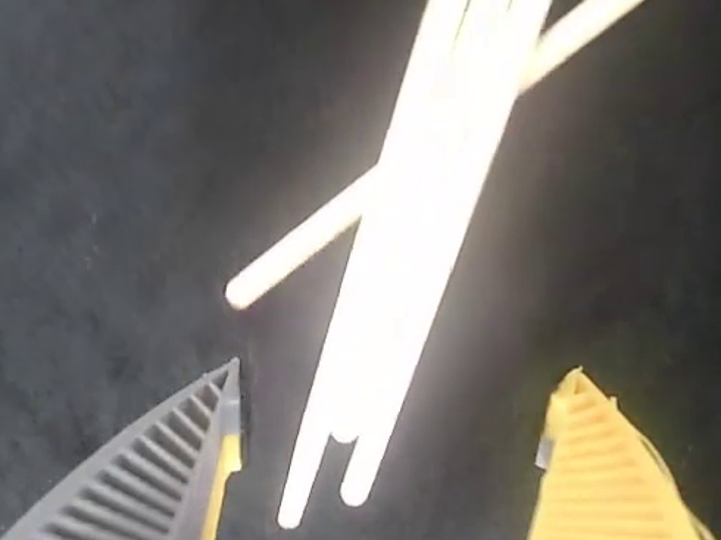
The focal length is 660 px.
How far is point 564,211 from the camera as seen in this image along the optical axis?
0.489 ft

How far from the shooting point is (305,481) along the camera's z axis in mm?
163

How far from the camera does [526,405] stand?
15.8 cm

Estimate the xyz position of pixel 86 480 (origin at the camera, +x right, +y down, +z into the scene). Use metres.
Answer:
(-0.038, 0.029, 0.091)

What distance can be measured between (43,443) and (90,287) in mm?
44

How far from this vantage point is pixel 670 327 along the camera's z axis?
152mm

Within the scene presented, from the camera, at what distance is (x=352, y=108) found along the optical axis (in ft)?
0.474

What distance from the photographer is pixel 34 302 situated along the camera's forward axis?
15.8 centimetres

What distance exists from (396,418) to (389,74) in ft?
0.259

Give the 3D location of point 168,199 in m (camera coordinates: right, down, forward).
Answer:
(-0.044, -0.016, 0.151)

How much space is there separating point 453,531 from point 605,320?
64mm

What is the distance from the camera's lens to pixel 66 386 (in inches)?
6.36

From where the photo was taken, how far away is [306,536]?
6.48 inches

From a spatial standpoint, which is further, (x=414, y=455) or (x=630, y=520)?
(x=414, y=455)

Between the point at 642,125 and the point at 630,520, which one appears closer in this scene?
the point at 630,520

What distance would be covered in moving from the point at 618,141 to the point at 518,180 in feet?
0.072

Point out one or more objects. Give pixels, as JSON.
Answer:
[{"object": "loose chopsticks", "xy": [442, 161]}]
